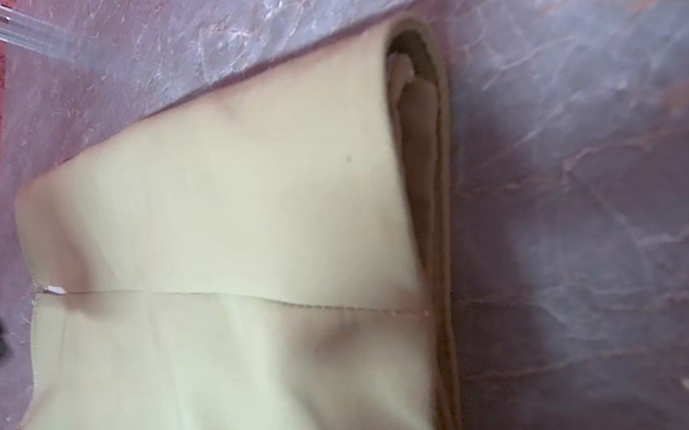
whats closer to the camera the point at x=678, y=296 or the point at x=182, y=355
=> The point at x=678, y=296 is closer to the camera.
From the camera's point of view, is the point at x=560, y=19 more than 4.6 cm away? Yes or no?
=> Yes
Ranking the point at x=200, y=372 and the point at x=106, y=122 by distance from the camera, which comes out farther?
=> It's the point at x=106, y=122.
